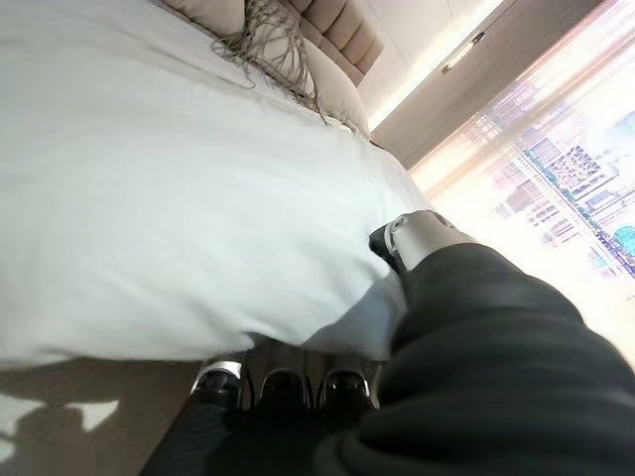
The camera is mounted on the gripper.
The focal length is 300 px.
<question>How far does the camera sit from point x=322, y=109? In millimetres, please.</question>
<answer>1351 mm</answer>
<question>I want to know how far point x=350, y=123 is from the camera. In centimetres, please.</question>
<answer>155.7 cm</answer>
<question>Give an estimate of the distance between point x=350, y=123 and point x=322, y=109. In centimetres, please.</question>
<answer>25.6 cm</answer>
